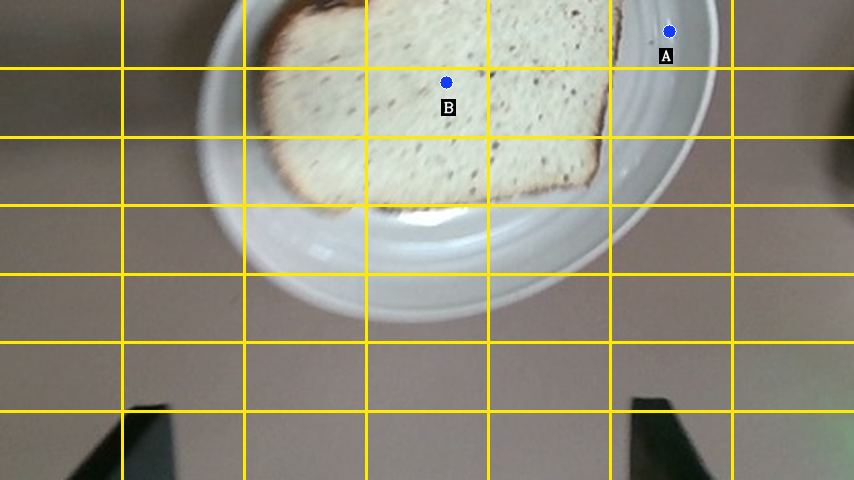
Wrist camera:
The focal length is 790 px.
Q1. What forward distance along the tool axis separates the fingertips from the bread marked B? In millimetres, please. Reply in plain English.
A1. Only counting the approach direction, the bread marked B is forward of the fingertip plane by 137 mm.

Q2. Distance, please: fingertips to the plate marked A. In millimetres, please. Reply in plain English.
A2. The distance separating the plate marked A from the fingertips is 206 mm.

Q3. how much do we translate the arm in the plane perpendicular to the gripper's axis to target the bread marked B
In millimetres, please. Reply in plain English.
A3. Getting the TCP in line with the bread marked B takes 6 mm to the right and 66 mm up.

